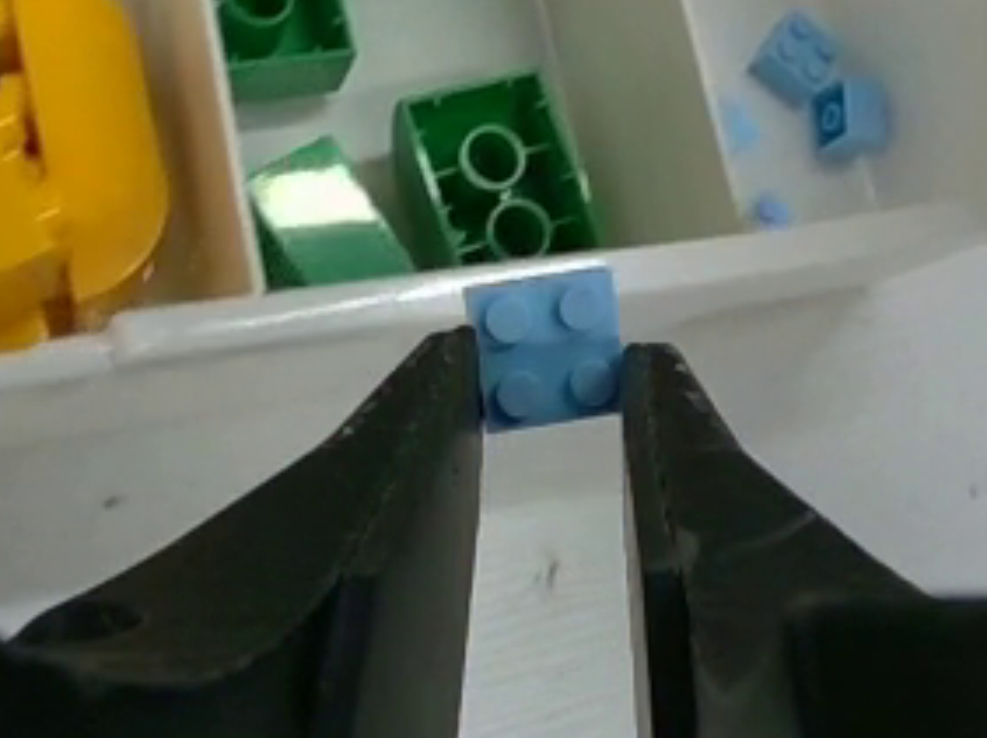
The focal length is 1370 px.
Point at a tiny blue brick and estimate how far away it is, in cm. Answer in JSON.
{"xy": [544, 327], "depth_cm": 15.1}
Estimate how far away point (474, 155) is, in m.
0.28
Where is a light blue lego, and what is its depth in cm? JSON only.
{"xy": [796, 61], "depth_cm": 32.4}
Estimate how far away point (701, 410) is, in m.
0.12
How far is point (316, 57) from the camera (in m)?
0.26
